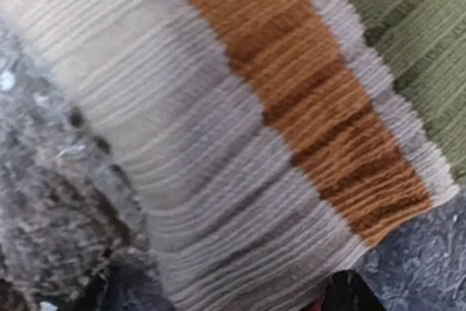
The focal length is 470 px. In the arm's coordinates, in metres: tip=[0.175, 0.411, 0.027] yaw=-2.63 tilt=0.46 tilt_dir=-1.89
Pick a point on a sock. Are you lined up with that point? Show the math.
Sock: pixel (304, 21)
Spot straight below the gripper: (220, 287)
Gap right in the picture ≈ 0.013 m
Gap up in the picture ≈ 0.046 m
Picture right, in the arm's axes = (cos(yaw), sin(yaw)) = (cos(-2.63), sin(-2.63)) = (-0.872, -0.490)
Picture up, in the arm's axes = (-sin(yaw), cos(yaw)) = (0.490, -0.872)
Move = gap right * picture right + gap up * picture up = 0.013 * (-0.872, -0.490) + 0.046 * (0.490, -0.872) = (0.011, -0.046) m
Goal = tip + move = (0.175, 0.411) + (0.011, -0.046) = (0.186, 0.365) m
Length of the move = sqrt(0.011^2 + (-0.046)^2) = 0.047 m
Lined up (within 0.02 m)? 0.047 >= 0.02, so no
